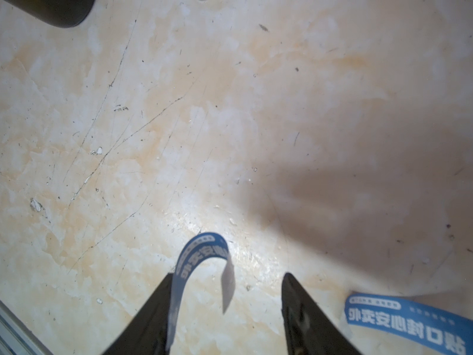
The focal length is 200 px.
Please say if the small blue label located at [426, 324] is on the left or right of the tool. right
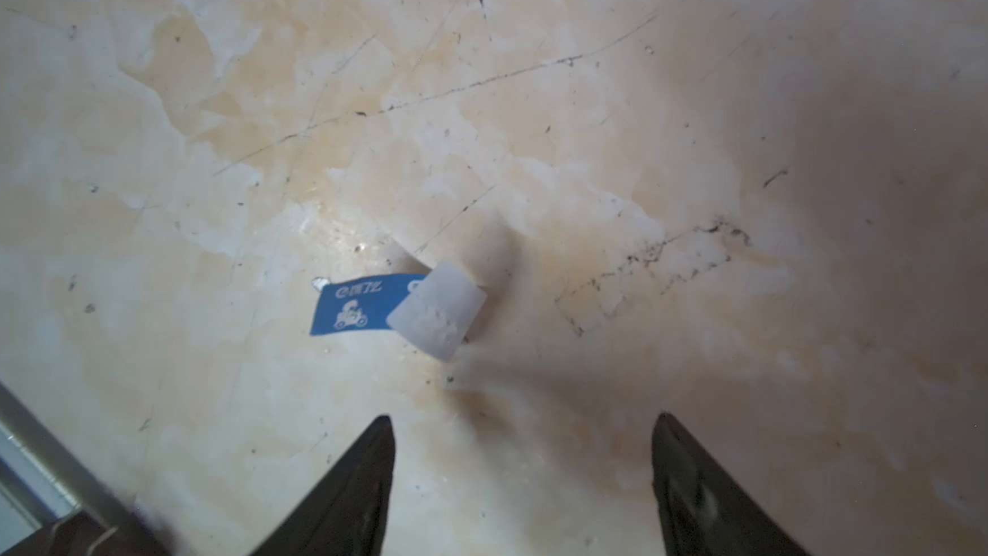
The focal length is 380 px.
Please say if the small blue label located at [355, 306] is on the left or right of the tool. left
